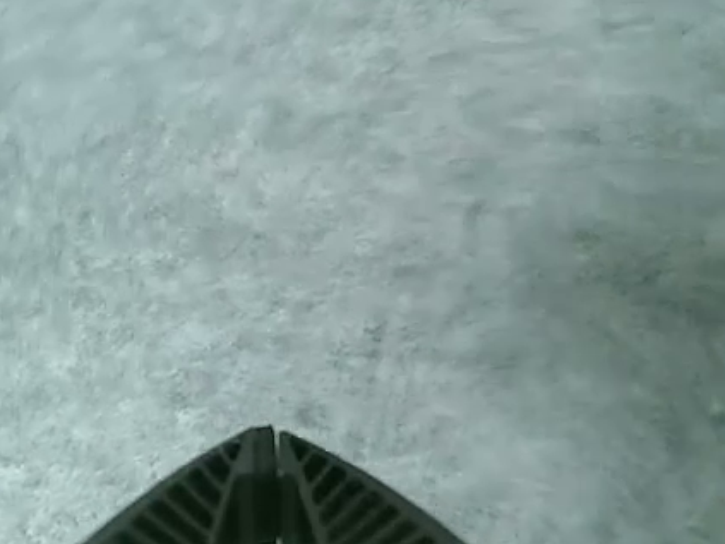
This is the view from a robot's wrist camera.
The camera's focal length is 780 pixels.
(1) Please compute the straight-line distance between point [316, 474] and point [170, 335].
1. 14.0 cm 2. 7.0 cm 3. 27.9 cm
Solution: 1
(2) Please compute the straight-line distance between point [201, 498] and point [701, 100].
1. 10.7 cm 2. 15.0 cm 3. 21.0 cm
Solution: 3
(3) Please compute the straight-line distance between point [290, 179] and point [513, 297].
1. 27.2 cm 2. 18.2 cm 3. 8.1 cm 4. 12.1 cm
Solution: 3
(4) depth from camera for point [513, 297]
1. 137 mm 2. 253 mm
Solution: 2
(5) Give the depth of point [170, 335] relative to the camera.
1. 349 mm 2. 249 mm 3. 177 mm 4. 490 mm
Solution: 2
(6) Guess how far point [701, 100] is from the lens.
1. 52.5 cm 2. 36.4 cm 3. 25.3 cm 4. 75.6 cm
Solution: 3
